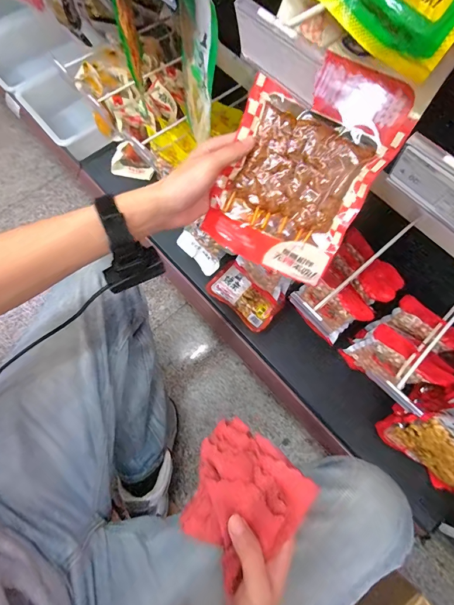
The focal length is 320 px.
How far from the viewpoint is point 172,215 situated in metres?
0.359

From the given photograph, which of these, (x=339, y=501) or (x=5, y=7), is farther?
(x=5, y=7)

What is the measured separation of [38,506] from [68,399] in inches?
4.92

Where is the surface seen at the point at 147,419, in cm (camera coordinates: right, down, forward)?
(-14.8, 21.8, 60.5)

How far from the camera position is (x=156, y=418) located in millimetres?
622

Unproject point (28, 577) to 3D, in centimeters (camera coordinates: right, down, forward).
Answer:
(-19.1, 26.4, 31.2)

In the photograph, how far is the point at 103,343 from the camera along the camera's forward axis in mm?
486

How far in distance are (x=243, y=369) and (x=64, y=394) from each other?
1.610 feet

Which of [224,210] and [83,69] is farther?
[83,69]

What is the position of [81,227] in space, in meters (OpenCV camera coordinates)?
(-0.146, -0.075, 0.325)

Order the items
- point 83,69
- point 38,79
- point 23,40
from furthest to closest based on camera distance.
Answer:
point 23,40 → point 38,79 → point 83,69

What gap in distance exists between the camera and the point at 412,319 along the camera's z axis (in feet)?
1.794

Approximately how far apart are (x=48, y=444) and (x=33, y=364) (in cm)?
10.9

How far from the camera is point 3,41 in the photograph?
3.239 ft

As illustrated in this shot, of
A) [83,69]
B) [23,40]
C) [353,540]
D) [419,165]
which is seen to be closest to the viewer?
[419,165]

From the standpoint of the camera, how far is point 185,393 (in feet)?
2.714

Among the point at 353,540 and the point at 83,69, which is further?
the point at 83,69

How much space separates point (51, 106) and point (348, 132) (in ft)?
3.244

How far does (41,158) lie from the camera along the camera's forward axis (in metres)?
1.057

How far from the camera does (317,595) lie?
330mm

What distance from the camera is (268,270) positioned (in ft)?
1.990

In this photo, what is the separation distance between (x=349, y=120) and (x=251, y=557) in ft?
1.371

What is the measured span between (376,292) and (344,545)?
37.0 centimetres
